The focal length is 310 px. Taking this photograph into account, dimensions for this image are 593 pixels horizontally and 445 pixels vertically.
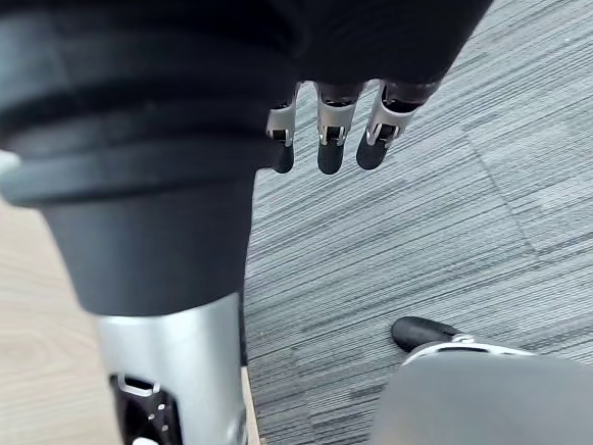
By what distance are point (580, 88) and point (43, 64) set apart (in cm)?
83.1

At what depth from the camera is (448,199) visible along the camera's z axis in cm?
62.7

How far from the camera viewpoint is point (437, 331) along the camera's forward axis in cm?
52.5

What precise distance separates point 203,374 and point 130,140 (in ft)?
0.154

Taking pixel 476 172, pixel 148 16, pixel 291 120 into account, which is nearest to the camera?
pixel 148 16

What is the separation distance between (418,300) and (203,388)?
1.945ft

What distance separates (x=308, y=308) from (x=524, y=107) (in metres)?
0.589

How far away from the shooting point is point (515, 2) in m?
0.716

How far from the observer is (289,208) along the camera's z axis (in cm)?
76.5

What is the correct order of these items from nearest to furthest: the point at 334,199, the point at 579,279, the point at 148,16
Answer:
1. the point at 148,16
2. the point at 579,279
3. the point at 334,199

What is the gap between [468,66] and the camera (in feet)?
2.316

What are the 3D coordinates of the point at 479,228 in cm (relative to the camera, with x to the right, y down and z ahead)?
(34.1, 1.2, 58.9)

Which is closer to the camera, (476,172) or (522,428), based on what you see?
(522,428)

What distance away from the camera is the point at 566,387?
0.525 feet

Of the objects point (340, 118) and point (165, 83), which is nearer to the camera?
point (165, 83)

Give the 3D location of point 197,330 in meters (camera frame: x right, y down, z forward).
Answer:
(-0.020, 0.022, 0.059)

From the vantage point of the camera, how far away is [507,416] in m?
0.154

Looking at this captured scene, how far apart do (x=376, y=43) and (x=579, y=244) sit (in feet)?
2.104

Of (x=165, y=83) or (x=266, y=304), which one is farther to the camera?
(x=266, y=304)

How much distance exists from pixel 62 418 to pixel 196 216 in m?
0.380

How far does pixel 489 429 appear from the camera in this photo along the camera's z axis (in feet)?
0.546

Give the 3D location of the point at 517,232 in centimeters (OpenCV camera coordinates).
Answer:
(39.3, 1.8, 56.2)

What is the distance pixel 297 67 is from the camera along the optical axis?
0.066m
